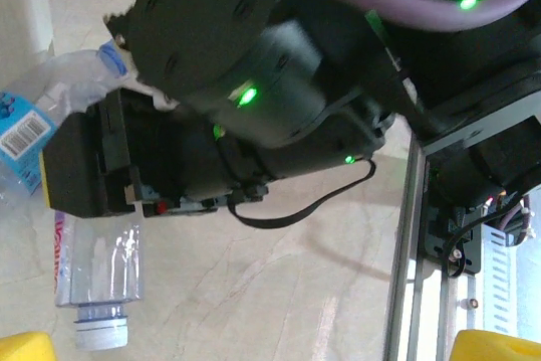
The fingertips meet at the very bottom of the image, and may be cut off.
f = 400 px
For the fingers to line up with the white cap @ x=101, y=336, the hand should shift 3.7 inches to the left.
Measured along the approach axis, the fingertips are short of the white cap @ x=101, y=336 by 4.6 inches.
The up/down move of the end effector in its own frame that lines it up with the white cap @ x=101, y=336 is 4.4 inches down.
